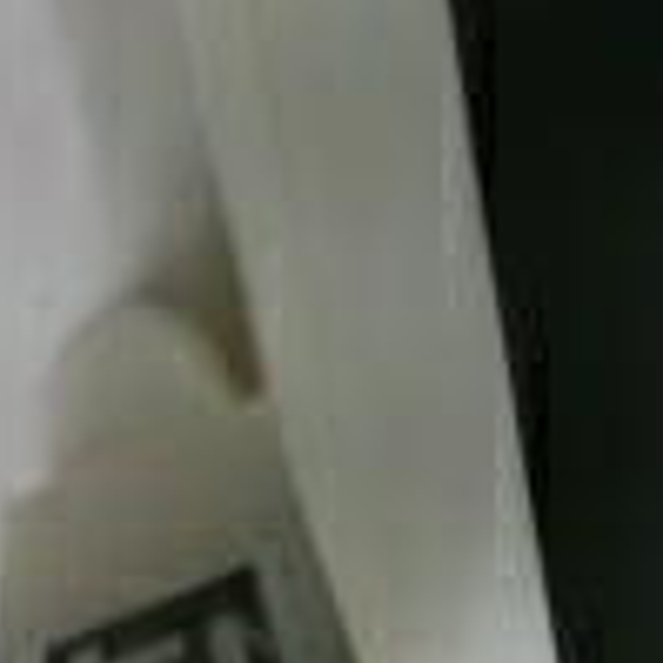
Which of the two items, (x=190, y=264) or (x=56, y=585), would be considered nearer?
(x=56, y=585)

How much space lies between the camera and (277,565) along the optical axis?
10.2 cm

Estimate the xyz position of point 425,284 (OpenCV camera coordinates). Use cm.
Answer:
(1.1, -0.3, 12.5)

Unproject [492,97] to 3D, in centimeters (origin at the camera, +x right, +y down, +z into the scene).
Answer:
(2.2, -1.8, 15.4)

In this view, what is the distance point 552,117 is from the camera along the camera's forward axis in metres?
0.156

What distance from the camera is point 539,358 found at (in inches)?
6.37

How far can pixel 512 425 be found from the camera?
131 mm

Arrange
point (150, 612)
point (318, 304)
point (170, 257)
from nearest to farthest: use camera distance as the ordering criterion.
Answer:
point (150, 612)
point (318, 304)
point (170, 257)

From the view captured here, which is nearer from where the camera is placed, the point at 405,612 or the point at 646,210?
the point at 405,612

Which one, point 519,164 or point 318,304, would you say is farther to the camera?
point 519,164

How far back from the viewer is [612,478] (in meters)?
0.168

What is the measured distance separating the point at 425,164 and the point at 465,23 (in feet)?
0.105

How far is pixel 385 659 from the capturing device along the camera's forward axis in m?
0.132

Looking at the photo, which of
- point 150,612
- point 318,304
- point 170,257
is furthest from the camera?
point 170,257

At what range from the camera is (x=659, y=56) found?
0.522ft

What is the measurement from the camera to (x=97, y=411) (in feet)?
0.449

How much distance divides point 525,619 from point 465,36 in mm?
46

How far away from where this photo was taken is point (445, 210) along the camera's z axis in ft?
0.409

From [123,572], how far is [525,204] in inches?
2.97

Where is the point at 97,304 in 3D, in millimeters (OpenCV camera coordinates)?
(-32, -2, 142)
